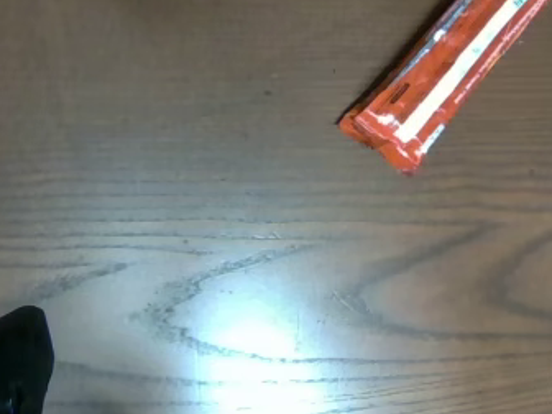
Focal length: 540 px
Tool tip moves 0.4 m along its heading. Still short of the orange packet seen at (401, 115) afterwards? (yes/no) Answer: No.
Lateral offset, tool tip to the orange packet? Answer: 0.056 m right to line up with the orange packet.
